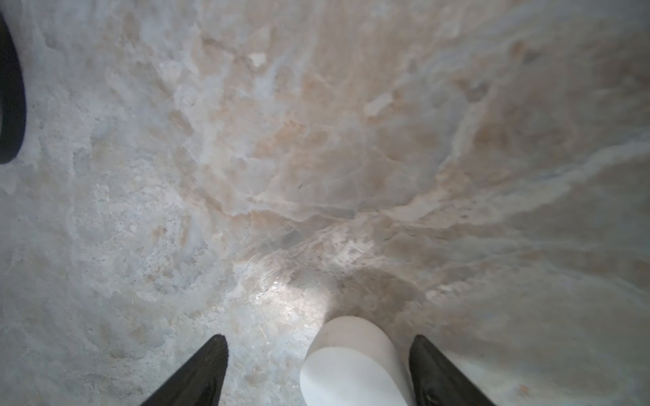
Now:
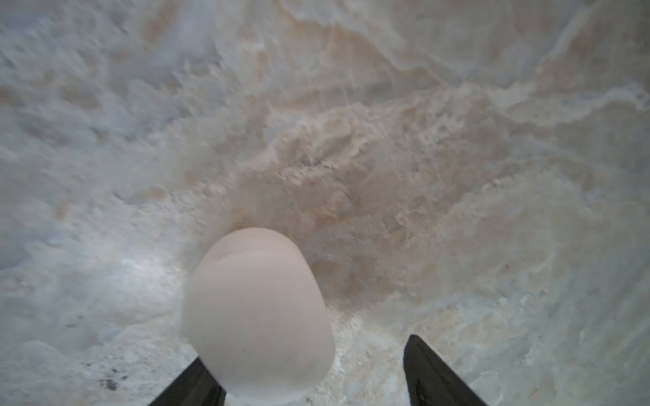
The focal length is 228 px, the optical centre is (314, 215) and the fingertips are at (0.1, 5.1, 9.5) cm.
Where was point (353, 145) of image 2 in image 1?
[285, 275]
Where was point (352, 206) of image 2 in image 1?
[299, 317]
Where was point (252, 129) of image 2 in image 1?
[228, 275]
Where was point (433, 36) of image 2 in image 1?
[315, 193]
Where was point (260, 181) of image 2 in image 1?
[239, 303]
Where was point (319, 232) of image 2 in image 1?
[282, 335]
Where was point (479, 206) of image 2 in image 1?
[432, 314]
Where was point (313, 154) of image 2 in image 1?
[262, 284]
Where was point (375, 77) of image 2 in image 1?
[284, 231]
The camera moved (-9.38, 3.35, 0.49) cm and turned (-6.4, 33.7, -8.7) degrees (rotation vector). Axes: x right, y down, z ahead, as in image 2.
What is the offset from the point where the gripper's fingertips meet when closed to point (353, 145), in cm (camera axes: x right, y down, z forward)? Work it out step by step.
Match in image 1: (285, 275)
Lens distortion: small
Corrected for the turn = (285, 275) rotated by (6.4, -33.7, 8.7) degrees = (109, 244)
Shift in x = 109 - 353 = -244 px
Pixels from centre = 109 - 314 = -205 px
Depth = (focal length × move right - pixels from centre × move ahead) / shift = (228 × (-9.38) - (-205) × 0.49) / (-244) = (-2138.64 - (-100.45)) / (-244) = -2038.19 / (-244) = 8.4 cm
Right of the camera ≈ 1.4 cm
Down from the camera ≈ -2.4 cm
Offset = (right, down, depth) - fingertips = (1.4, -2.4, 8.4) - (0.1, 5.1, 9.5) = (1.3, -7.5, -1.1) cm
Between the fingers? no
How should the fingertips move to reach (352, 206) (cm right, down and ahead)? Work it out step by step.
Match in image 1: (299, 317)
Lens distortion: small
Corrected for the turn = (299, 317) rotated by (6.4, -33.7, 8.7) degrees = (126, 294)
Shift in x = 126 - 352 = -226 px
Pixels from centre = 126 - 314 = -188 px
Depth = (focal length × move right - pixels from centre × move ahead) / shift = (228 × (-9.38) - (-188) × 0.49) / (-226) = (-2138.64 - (-92.12)) / (-226) = -2046.52 / (-226) = 9.1 cm
Right of the camera = (x - centre x) × depth / focal length = (352 - 314) × 9.1 / 228 = 1.5 cm
Down from the camera = (y - centre y) × depth / focal length = (206 - 215) × 9.1 / 228 = -0.4 cm
Offset = (right, down, depth) - fingertips = (1.5, -0.4, 9.1) - (0.1, 5.1, 9.5) = (1.4, -5.5, -0.4) cm
Between the fingers? no
